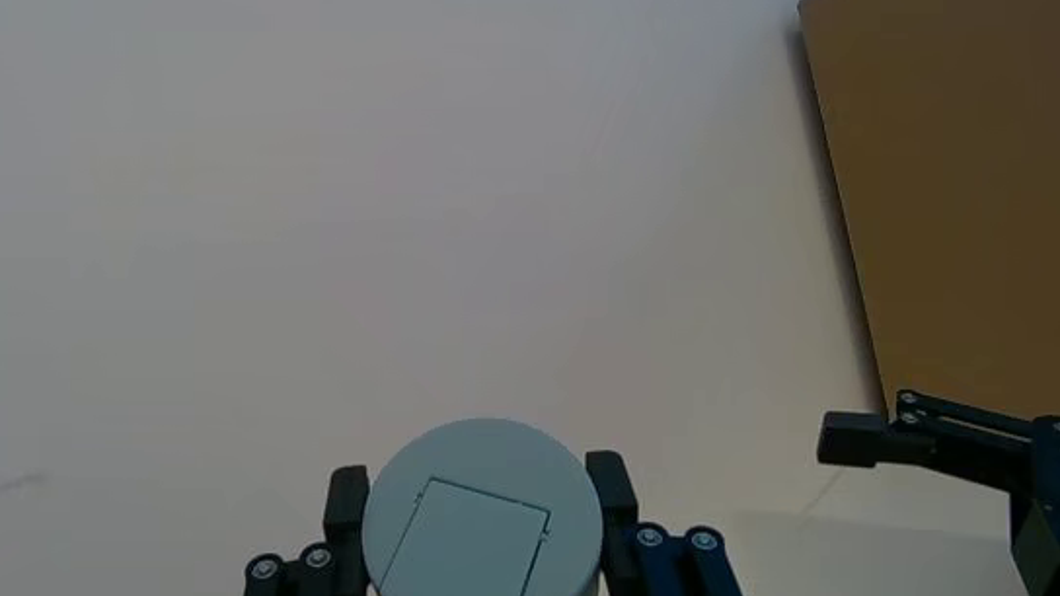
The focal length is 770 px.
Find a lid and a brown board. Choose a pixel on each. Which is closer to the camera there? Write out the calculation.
Lid: at (474, 559), depth ≈ 16.9 cm
Brown board: at (971, 172), depth ≈ 77.0 cm
Depths: 16.9 < 77.0
Closer: lid
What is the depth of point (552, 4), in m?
0.623
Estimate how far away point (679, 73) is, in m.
0.721
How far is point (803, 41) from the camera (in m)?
0.886
